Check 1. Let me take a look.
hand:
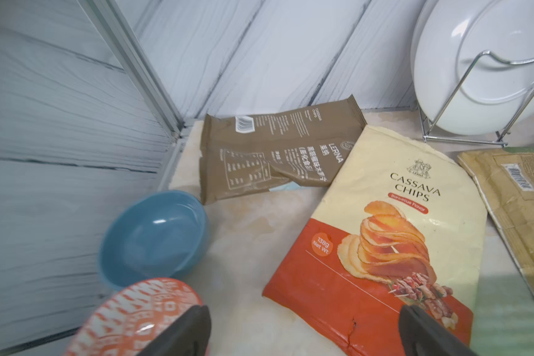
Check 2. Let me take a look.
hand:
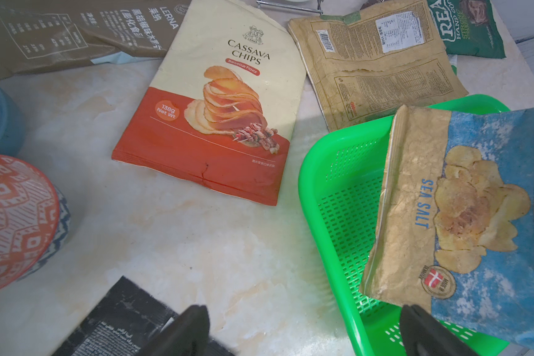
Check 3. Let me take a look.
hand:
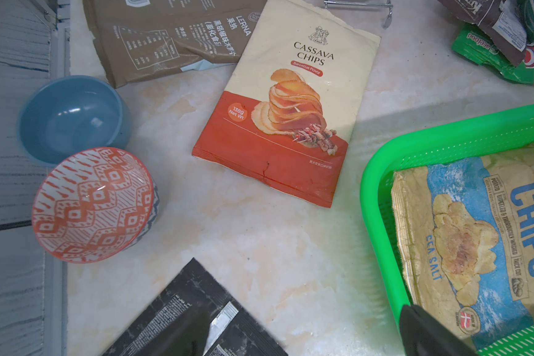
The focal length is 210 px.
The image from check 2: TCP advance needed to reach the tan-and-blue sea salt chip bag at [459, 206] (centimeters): 12.6
